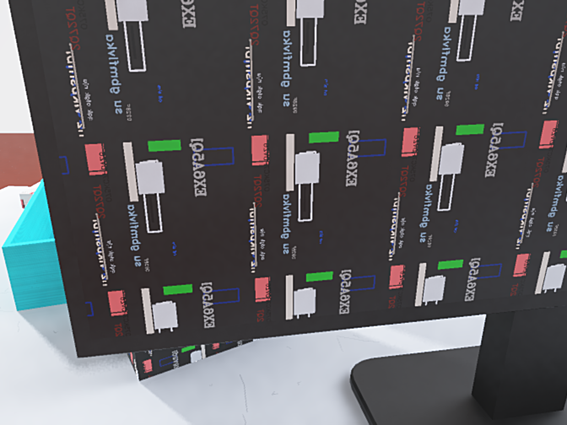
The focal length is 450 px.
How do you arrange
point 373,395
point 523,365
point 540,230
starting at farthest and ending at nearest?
point 373,395 > point 523,365 > point 540,230

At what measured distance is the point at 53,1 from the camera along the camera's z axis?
0.576ft

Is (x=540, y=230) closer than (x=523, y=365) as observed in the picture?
Yes

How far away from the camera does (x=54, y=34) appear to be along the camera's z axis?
0.589 ft

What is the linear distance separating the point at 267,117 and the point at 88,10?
0.087 m

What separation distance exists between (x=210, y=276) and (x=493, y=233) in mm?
157

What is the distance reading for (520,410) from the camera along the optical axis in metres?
0.328

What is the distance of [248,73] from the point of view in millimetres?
201

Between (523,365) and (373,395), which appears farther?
(373,395)

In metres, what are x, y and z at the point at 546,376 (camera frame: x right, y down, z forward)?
(0.179, 0.112, 0.321)

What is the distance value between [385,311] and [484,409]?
0.140 meters

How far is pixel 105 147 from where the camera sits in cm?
19.9

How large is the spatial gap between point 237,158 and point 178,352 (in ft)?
0.752

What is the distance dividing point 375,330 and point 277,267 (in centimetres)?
23.6

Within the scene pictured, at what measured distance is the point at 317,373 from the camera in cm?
38.2

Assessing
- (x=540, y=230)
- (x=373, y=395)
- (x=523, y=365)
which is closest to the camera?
(x=540, y=230)

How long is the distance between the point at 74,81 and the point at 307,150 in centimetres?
10.9

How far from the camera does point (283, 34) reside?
0.652 feet

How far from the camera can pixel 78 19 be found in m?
0.180

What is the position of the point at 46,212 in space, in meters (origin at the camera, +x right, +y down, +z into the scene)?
(-0.347, -0.001, 0.639)

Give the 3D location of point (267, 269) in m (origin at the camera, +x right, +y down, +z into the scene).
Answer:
(-0.008, 0.030, 0.237)

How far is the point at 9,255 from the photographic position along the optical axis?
0.440 meters
